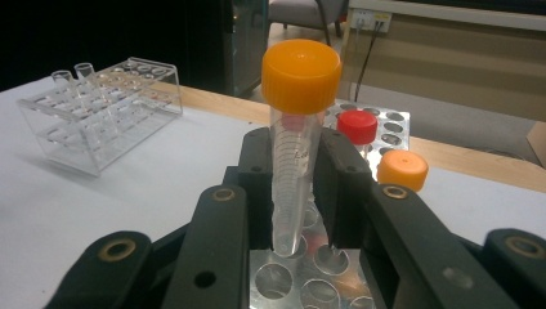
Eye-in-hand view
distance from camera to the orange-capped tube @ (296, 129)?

3.0in

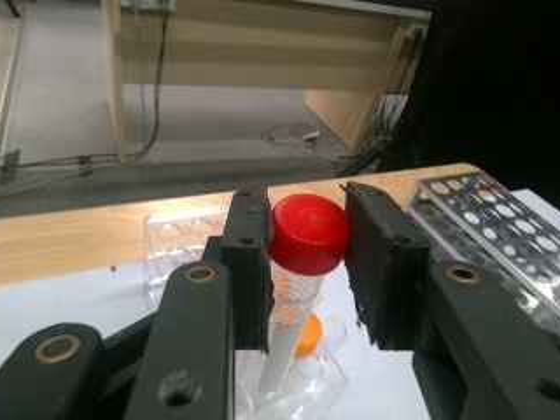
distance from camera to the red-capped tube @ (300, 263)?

3.9in

